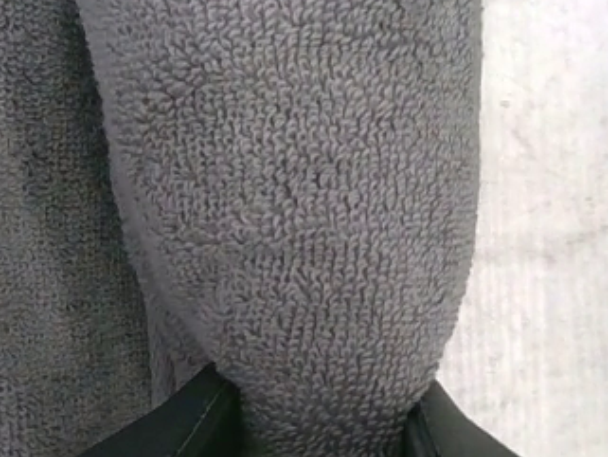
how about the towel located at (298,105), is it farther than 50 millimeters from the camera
Yes
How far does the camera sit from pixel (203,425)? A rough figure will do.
10 centimeters
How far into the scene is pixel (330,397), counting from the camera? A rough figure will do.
11 centimeters
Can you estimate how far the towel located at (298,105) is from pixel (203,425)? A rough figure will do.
4 centimeters
